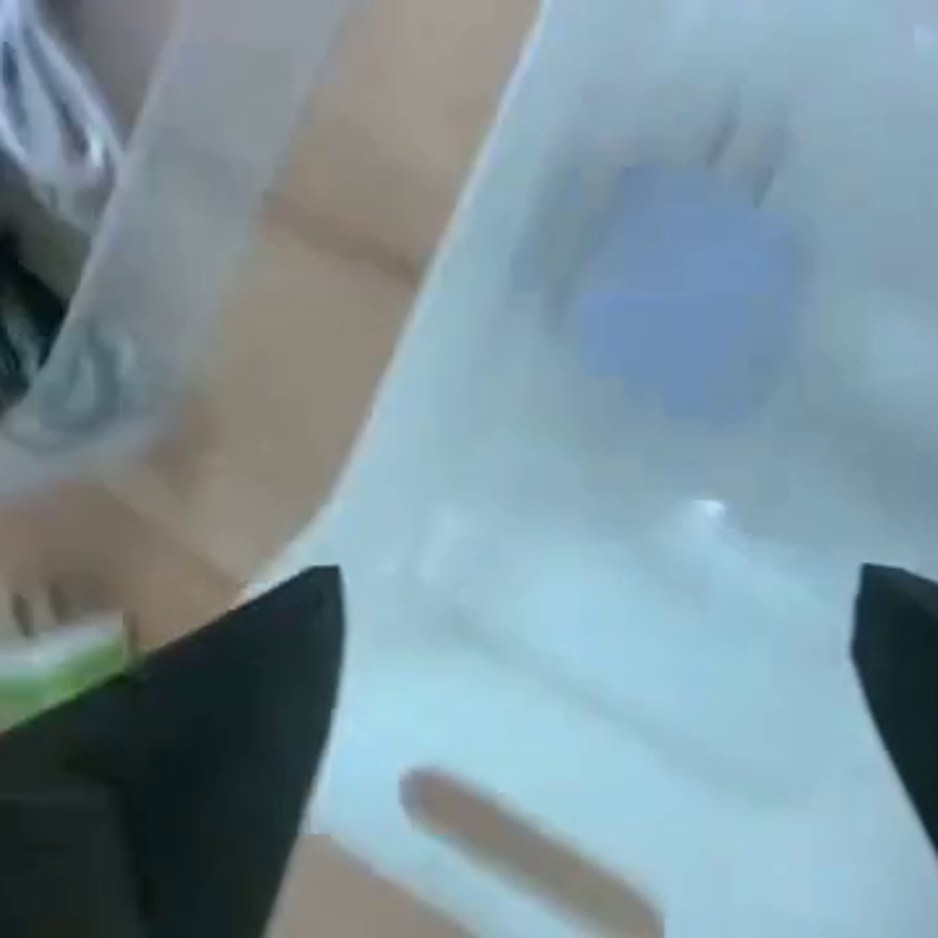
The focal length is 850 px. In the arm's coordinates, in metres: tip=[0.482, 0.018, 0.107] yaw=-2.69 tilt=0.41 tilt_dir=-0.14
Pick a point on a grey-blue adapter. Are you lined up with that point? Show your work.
Grey-blue adapter: pixel (691, 295)
Where the gripper would land: (728, 488)
Offset right in the image ~ -0.010 m
Offset up in the image ~ 0.047 m
Image right, in the arm's axes = (cos(yaw), sin(yaw)) = (cos(-2.69), sin(-2.69)) = (-0.900, -0.436)
Image up, in the arm's axes = (-sin(yaw), cos(yaw)) = (0.436, -0.900)
Move = offset right * image right + offset up * image up = -0.010 * (-0.900, -0.436) + 0.047 * (0.436, -0.900) = (0.029, -0.038) m
Target = tip + move = (0.482, 0.018) + (0.029, -0.038) = (0.511, -0.020) m
Distance to move = sqrt(0.029**2 + (-0.038)**2) = 0.048 m
Lined up (within 0.02 m)? 0.048 >= 0.02, so no
